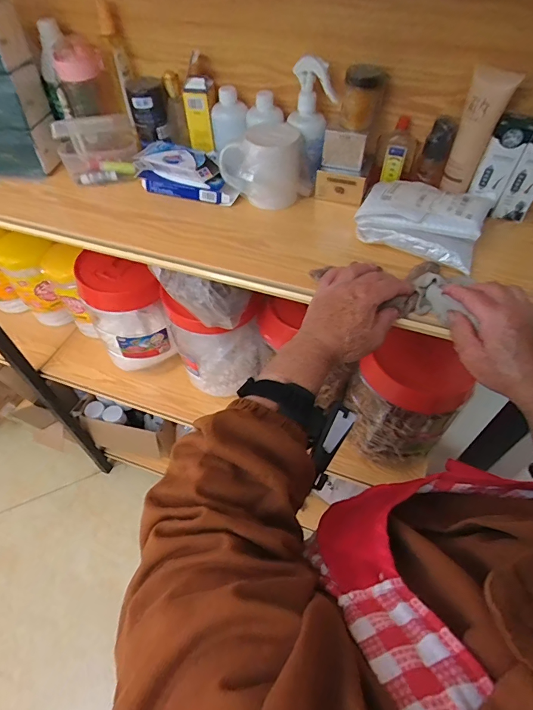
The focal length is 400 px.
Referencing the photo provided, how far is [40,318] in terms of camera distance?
3.815 ft

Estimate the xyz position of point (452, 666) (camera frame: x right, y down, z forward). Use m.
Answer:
(0.075, 0.125, 0.160)

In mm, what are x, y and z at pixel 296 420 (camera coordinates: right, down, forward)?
(26, 59, 356)

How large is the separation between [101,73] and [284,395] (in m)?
0.626

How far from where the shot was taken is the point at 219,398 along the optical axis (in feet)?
3.201

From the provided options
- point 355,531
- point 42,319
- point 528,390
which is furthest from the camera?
point 42,319

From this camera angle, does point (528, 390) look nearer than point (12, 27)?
Yes

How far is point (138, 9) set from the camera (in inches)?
23.55

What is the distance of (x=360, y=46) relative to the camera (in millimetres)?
543

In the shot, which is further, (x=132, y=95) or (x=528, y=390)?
(x=132, y=95)

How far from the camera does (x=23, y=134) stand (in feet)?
2.083

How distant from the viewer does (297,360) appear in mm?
385

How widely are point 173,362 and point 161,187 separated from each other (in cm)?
55.6

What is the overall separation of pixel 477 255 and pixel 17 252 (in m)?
1.053

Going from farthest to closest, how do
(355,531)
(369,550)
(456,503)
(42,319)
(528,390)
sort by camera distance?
1. (42,319)
2. (528,390)
3. (456,503)
4. (355,531)
5. (369,550)

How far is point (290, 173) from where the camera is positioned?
22.88 inches

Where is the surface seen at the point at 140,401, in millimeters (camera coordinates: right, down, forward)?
(-311, 115, 979)

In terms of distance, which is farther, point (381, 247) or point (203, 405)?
point (203, 405)

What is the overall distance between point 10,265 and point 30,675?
1141 millimetres

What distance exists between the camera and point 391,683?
0.520 ft

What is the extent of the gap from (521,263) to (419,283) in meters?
0.165

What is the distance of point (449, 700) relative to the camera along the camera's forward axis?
147 mm

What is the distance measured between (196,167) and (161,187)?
0.252ft
